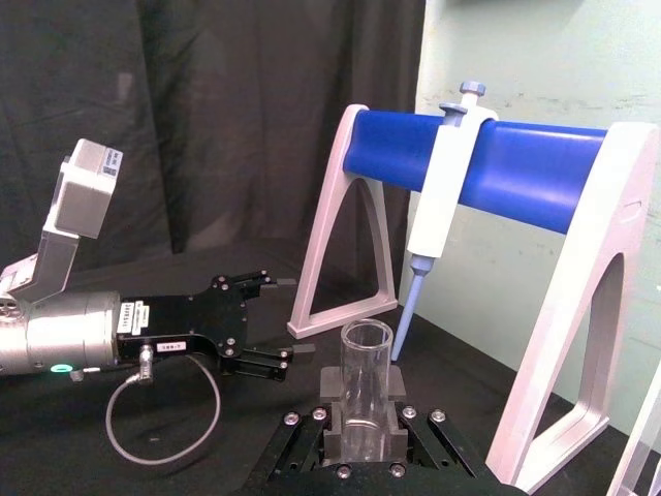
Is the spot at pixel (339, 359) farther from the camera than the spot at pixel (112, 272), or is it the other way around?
I'd go with the spot at pixel (112, 272).
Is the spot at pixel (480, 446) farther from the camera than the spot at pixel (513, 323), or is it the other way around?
I'd go with the spot at pixel (513, 323).
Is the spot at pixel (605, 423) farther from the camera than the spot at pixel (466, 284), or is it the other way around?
I'd go with the spot at pixel (466, 284).
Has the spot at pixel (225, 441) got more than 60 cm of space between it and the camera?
No
